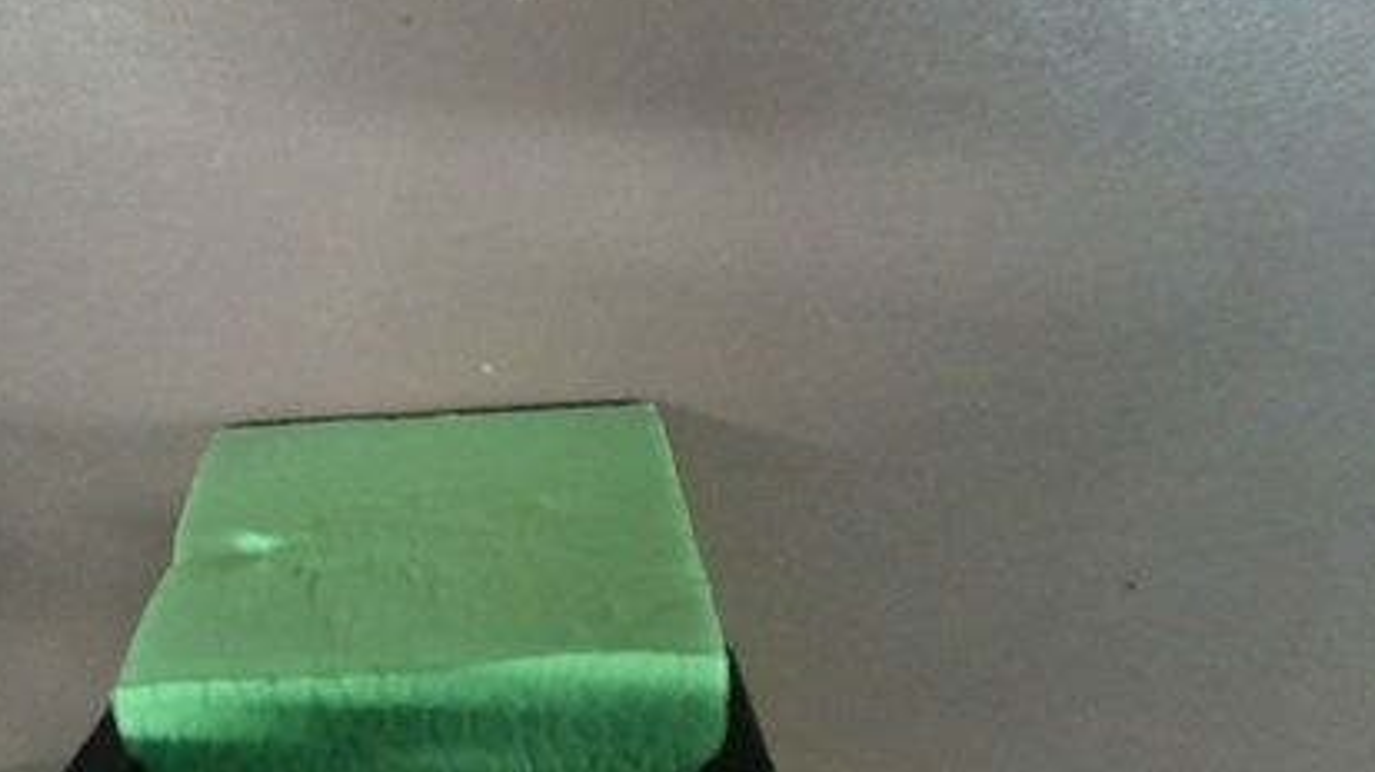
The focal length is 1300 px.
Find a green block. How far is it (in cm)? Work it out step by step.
Position in the image: (421, 700)
Edge pixels: (121, 723), (724, 723)
Span in pixels = 724 - 121 = 603 px
Actual span: about 6.0 cm
Distance = focal length * actual span / span in pixels = 1300 * 6.0 / 603 = 12.9 cm
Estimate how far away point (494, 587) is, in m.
0.14
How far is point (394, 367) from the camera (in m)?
0.18
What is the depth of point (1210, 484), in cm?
18.7
